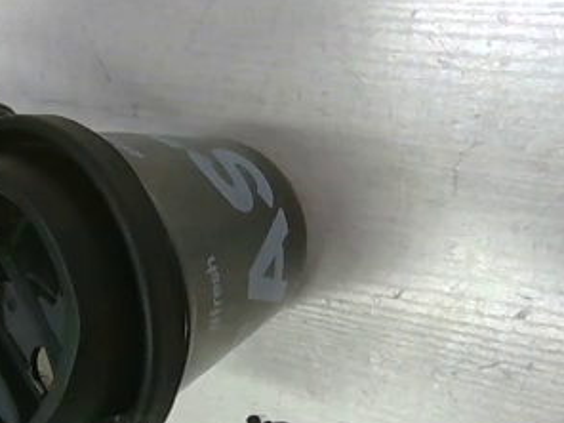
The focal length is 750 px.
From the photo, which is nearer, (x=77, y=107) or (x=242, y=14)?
(x=242, y=14)

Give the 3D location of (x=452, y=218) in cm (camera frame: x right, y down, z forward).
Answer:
(4.8, 0.2, 22.4)

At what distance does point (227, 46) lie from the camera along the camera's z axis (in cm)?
25.1

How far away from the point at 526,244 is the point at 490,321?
0.025 m

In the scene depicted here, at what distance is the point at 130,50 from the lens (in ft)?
0.885

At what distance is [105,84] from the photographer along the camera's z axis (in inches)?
10.93

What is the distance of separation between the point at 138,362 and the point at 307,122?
11.2 centimetres

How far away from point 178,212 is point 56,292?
32 millimetres

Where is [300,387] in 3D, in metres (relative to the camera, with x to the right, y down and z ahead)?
(0.006, 0.061, 0.258)

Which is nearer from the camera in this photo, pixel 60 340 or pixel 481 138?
pixel 60 340

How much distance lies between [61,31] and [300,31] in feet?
0.328

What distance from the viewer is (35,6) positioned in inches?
11.33

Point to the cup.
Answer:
(162, 260)

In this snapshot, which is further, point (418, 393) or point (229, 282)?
point (418, 393)

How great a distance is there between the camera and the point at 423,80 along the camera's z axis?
22.2cm

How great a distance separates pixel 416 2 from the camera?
0.220 metres

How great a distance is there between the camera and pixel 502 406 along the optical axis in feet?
0.737

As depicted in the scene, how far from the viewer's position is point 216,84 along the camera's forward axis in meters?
0.255
